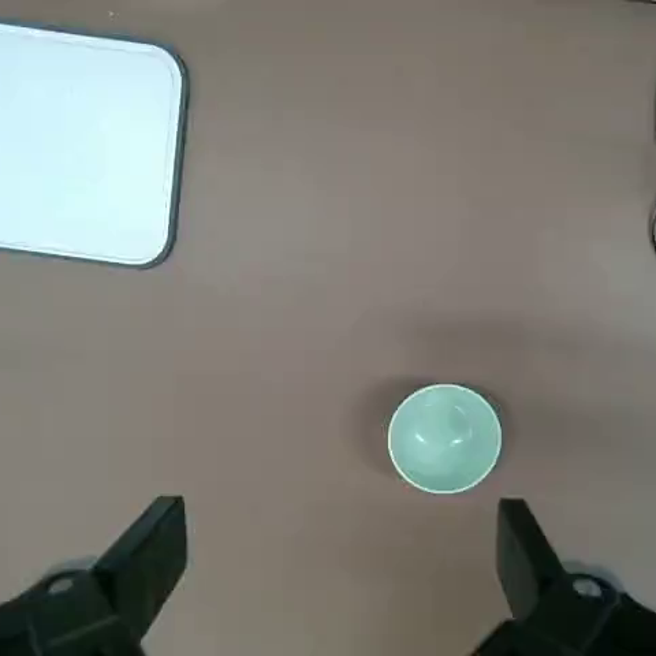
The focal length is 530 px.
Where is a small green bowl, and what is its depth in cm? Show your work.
Location: (444, 429)
Edges: (388, 439), (500, 439)
Apparent size = 500 - 388 = 112 px
Actual size ≈ 12.1 cm
Depth = focal length · actual size / apparent size = 530 · 12.1 / 112 = 57.3 cm
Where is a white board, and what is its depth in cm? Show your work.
Location: (59, 126)
Edges: (36, 251), (65, 33)
Apparent size = √((65 - 36)² + (251 - 33)²) = 220 px
Actual size ≈ 23.9 cm
Depth = focal length · actual size / apparent size = 530 · 23.9 / 220 = 57.6 cm
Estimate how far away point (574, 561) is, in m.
0.630
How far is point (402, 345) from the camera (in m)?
0.607
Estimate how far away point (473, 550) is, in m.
0.632
